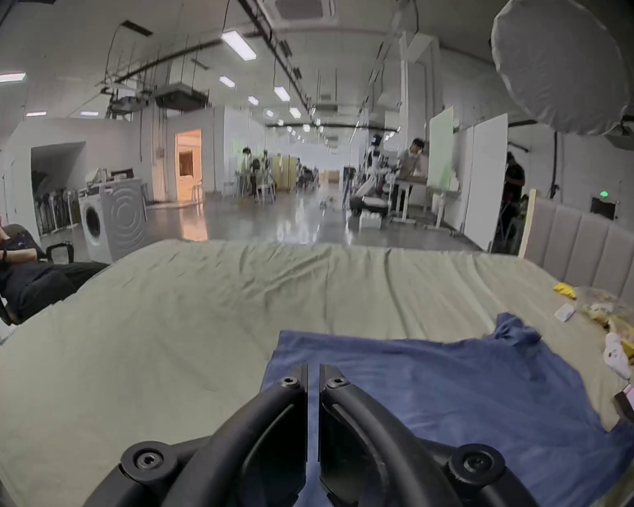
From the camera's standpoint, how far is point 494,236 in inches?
87.75

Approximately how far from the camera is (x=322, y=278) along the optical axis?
677 millimetres

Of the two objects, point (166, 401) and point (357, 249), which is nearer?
point (166, 401)

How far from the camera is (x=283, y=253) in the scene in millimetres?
863

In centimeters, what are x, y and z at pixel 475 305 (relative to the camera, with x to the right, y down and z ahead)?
(44.1, 13.9, 53.5)

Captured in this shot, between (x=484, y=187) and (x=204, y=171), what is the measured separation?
7063 mm

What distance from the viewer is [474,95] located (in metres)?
4.72

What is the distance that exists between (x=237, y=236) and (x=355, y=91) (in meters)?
6.33

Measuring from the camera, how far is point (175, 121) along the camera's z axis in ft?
18.84

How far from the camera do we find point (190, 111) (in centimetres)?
570.0

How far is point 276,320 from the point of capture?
1.559ft

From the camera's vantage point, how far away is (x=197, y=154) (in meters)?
6.25

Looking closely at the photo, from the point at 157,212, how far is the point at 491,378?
6494 mm

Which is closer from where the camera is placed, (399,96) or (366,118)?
(399,96)

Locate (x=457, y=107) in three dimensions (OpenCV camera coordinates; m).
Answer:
(3.981, -4.194, 4.935)

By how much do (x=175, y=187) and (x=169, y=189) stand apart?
0.904 ft

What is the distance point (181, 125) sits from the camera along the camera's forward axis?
5810mm

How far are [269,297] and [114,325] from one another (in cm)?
40.4

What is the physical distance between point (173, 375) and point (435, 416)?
42.1cm

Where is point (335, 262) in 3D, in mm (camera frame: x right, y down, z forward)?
(66, 29, 804)

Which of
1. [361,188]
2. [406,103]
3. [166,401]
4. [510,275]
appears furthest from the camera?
[406,103]

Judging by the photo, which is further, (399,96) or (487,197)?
(399,96)

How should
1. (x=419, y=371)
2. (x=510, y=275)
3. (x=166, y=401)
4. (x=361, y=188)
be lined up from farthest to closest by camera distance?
(x=361, y=188), (x=510, y=275), (x=419, y=371), (x=166, y=401)
